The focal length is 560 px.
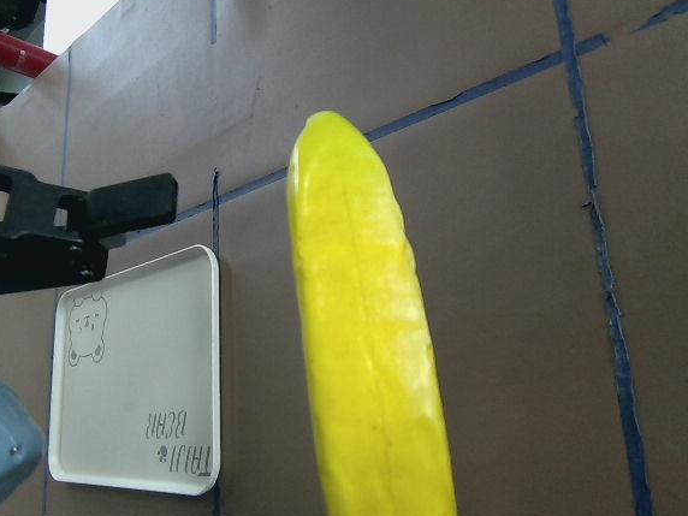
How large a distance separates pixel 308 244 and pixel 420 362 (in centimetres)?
4.1

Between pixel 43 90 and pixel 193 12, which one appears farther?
pixel 43 90

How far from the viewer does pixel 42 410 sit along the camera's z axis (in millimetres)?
843

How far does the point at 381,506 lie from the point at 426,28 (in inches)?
17.37

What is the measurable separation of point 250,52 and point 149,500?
525 millimetres

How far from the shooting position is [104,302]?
0.77 m

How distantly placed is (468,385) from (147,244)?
18.89 inches

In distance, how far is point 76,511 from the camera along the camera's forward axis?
733 millimetres

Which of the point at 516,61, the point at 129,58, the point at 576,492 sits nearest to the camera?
the point at 576,492

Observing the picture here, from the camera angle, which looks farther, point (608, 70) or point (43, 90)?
point (43, 90)

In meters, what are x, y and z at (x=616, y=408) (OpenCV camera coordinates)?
(0.167, 0.092, 0.340)

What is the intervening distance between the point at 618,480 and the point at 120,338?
60.2 centimetres

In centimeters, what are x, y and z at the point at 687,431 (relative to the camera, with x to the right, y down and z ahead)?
(19.6, 9.9, 31.5)

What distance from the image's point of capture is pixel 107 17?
2.954 ft

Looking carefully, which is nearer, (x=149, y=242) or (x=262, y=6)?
(x=262, y=6)

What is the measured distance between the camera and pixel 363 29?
0.53m

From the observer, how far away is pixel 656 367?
33.0 centimetres

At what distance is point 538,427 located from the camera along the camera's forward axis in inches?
14.48

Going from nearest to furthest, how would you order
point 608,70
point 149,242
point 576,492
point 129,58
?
point 576,492, point 608,70, point 149,242, point 129,58

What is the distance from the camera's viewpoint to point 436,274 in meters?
0.44

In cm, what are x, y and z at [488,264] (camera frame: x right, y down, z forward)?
(10.7, 0.4, 40.9)

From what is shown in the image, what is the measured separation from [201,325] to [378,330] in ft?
1.68

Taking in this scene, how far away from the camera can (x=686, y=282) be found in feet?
1.07
